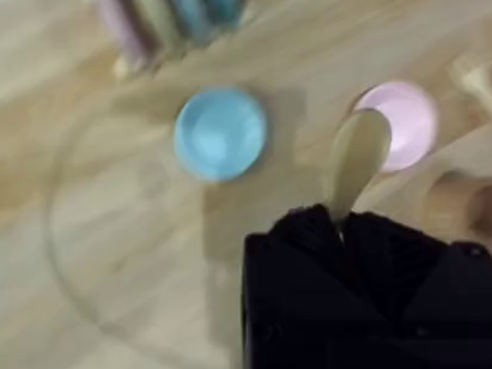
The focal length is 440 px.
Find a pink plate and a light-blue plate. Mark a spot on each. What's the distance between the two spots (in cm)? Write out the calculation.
Pink plate: pixel (396, 98), depth ≈ 40.3 cm
Light-blue plate: pixel (220, 126), depth ≈ 39.3 cm
Gap in the image plane ≈ 16.5 cm
Depth gap = 40.3 - 39.3 = 1.0 cm
Distance = sqrt(gap in the image plane^2 + depth gap^2) = sqrt(16.5^2 + 1.0^2) = 16.5 cm
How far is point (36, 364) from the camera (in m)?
0.387
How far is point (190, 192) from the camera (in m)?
0.396
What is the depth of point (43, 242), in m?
0.385
